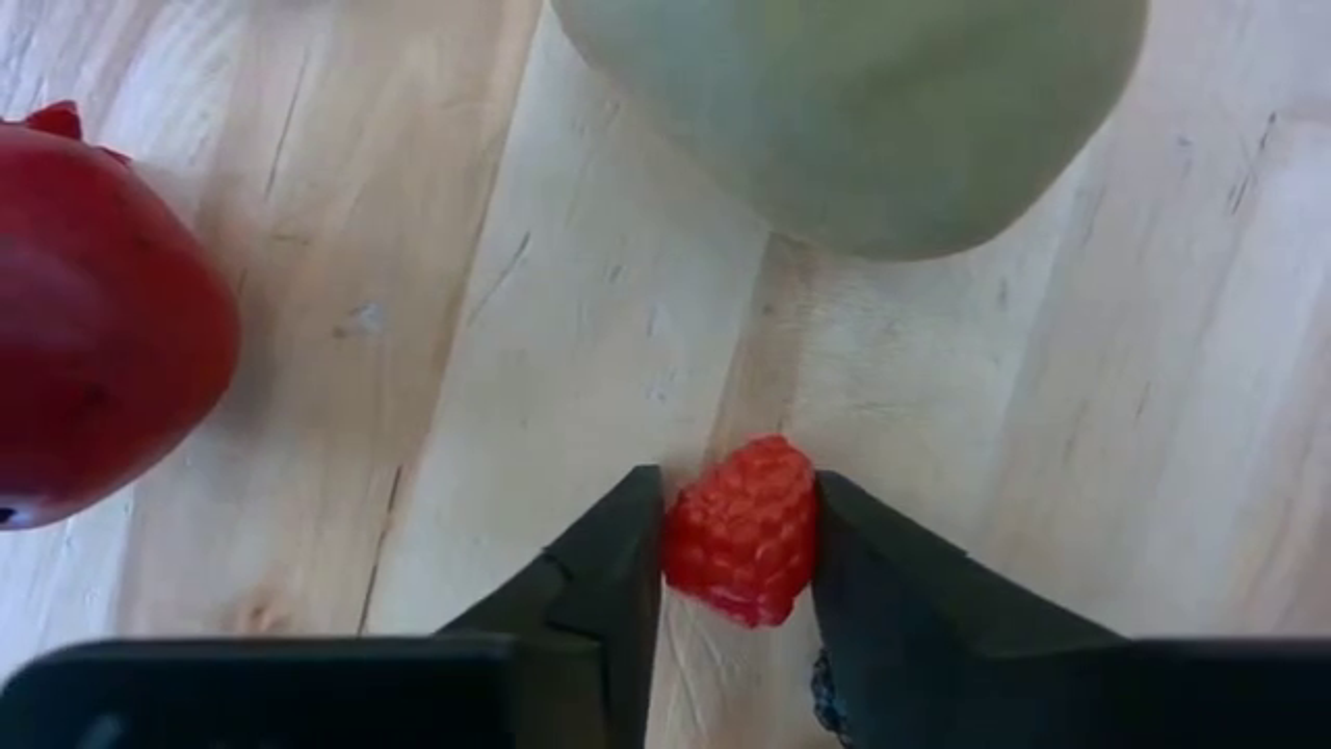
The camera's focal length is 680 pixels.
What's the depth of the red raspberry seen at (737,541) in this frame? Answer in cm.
9.4 cm
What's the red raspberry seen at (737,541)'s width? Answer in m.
0.021 m
